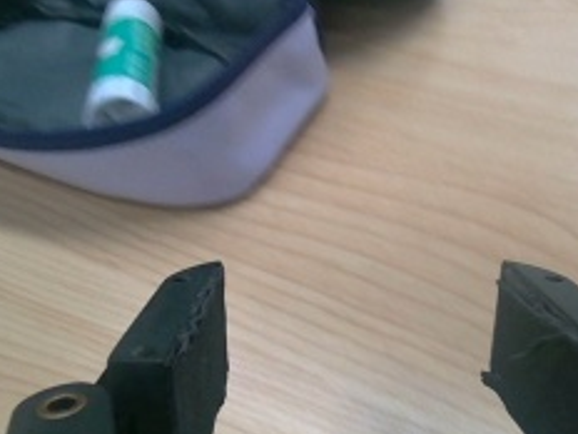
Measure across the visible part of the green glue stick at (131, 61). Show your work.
True size ≈ 2.4 cm
Edge pixels: (97, 60), (157, 62)
Apparent size = √((157 − 97)² + (62 − 60)²) = 60 px
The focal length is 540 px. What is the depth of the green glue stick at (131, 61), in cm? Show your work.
Distance = focal length × true size ÷ apparent size = 540 × 2.4 ÷ 60 = 21.6 cm
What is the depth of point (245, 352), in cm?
15.3
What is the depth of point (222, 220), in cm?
19.0
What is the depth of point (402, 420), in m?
0.136
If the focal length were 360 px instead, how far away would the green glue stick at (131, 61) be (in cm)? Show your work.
Distance = focal length × true size ÷ apparent size = 360 × 2.4 ÷ 60 = 14.4 cm
